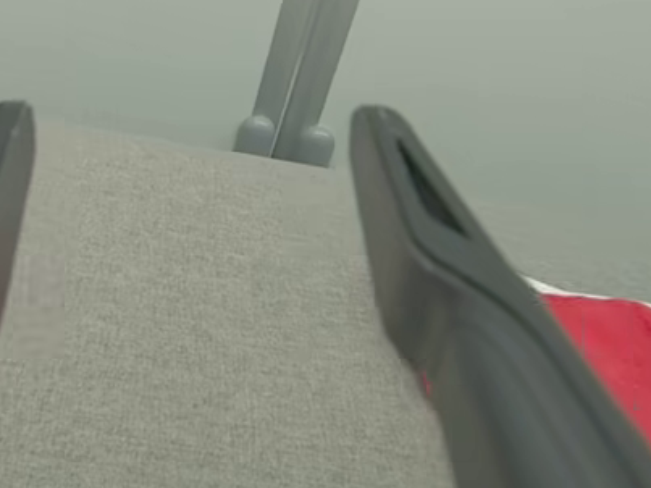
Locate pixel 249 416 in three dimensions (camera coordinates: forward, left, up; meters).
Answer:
(0.337, 0.031, -0.068)

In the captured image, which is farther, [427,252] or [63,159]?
[63,159]

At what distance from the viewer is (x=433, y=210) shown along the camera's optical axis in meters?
0.09

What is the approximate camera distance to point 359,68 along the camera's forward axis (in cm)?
84.0

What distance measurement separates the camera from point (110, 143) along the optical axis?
48.6cm

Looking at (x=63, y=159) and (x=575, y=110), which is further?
(x=575, y=110)

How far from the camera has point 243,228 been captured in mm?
439

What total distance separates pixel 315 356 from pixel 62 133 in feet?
0.73

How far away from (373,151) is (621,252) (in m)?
0.49

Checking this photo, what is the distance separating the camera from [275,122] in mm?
863

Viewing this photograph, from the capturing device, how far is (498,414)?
0.08 meters

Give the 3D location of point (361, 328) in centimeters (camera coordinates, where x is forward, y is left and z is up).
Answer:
(39.9, -1.6, -3.8)

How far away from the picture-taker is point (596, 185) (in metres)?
0.98

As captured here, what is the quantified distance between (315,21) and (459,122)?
8.00 inches

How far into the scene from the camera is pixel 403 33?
822mm

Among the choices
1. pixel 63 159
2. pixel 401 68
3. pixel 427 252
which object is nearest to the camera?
pixel 427 252

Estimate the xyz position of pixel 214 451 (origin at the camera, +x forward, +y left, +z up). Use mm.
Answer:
(318, 43, -78)

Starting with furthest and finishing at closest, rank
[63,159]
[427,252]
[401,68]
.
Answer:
[401,68] > [63,159] > [427,252]

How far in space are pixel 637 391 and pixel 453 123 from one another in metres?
0.53

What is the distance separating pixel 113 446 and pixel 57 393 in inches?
1.25

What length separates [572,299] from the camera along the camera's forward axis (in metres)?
0.46

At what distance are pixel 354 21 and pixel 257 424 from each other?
561 mm
